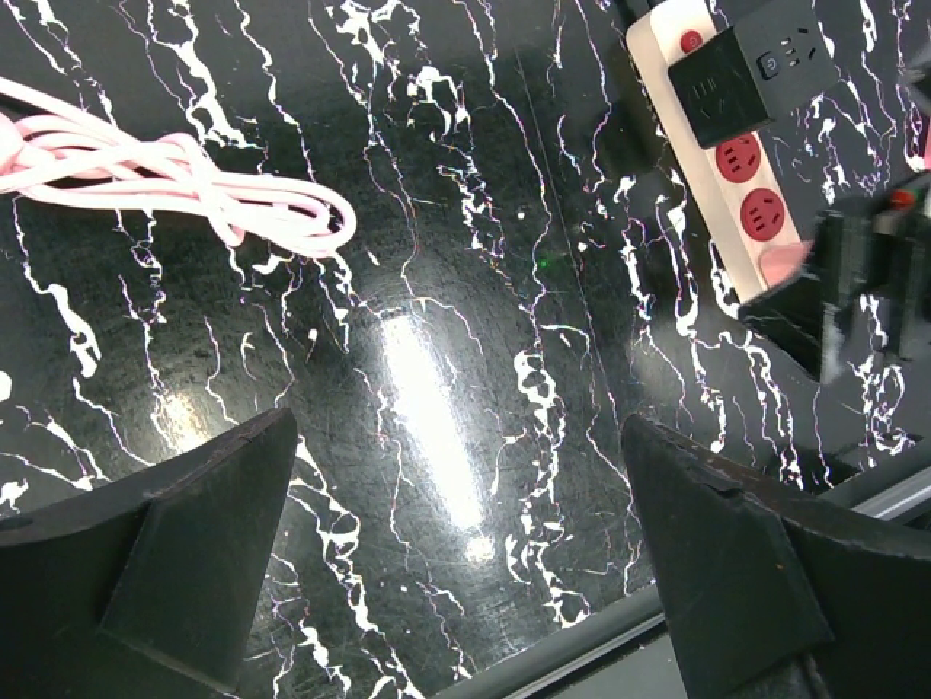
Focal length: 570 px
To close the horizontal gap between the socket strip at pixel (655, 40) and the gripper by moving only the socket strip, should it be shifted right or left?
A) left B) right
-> A
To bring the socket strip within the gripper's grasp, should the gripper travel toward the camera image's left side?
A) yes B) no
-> B
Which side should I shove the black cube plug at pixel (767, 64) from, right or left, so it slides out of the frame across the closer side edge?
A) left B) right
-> A
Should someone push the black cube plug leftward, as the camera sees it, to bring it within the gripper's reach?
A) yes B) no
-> A
